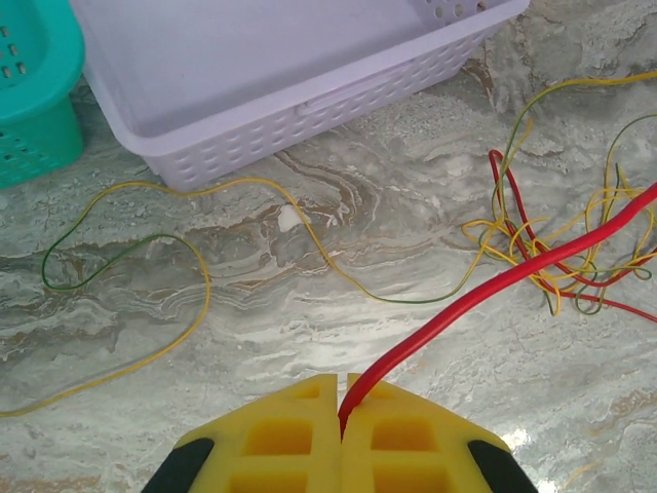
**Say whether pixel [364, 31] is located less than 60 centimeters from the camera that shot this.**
Yes.

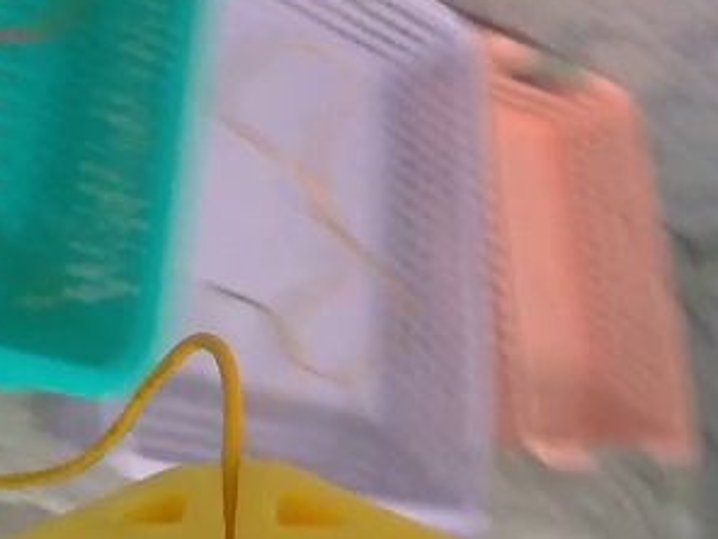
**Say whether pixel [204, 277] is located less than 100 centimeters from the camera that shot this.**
Yes.

